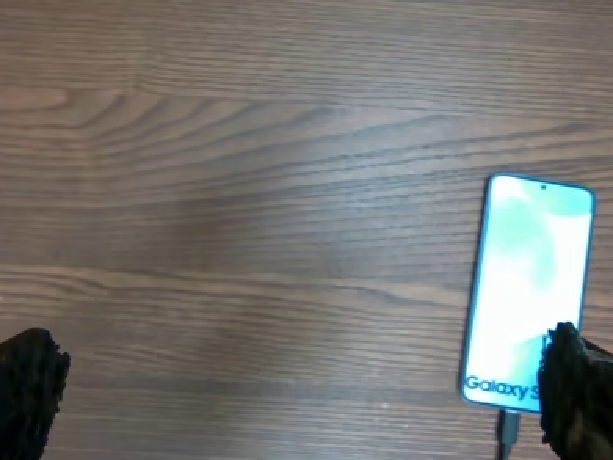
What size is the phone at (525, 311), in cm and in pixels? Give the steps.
Actual span ≈ 15.7 cm
Edge pixels: (512, 408), (543, 179)
Apparent span = √((543 − 512)² + (408 − 179)²) = 231 px
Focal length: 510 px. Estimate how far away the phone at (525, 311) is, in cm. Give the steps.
Distance from the camera = focal length × actual span / apparent span = 510 × 15.7 / 231 = 34.7 cm
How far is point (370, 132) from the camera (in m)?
0.362
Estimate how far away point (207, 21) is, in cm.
36.5
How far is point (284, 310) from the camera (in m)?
0.351
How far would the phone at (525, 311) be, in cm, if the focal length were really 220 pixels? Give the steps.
Distance from the camera = focal length × actual span / apparent span = 220 × 15.7 / 231 = 15.0 cm
